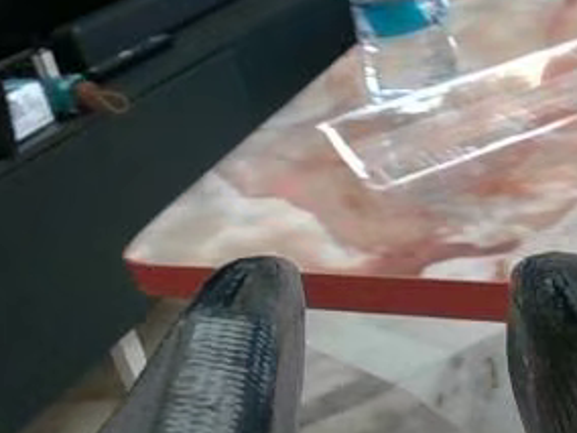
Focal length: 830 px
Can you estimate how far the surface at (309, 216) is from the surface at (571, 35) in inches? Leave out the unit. 9.6
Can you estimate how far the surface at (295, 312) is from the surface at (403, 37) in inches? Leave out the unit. 15.0
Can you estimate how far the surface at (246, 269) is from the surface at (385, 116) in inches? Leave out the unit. 15.1
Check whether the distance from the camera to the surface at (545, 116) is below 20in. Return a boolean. True
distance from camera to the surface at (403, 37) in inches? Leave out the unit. 17.5
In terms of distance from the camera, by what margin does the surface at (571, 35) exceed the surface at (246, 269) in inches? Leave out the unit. 16.9
